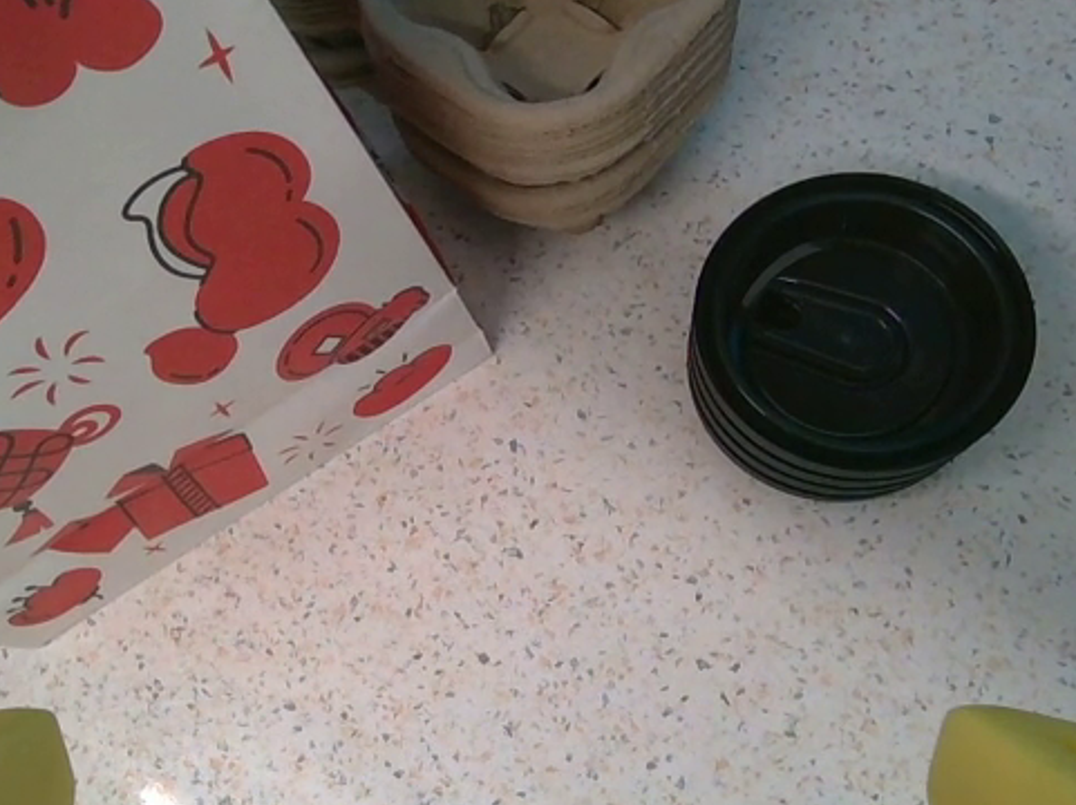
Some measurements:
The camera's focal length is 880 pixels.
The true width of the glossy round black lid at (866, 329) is 0.088 meters.
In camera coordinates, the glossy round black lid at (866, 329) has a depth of 0.255 meters.
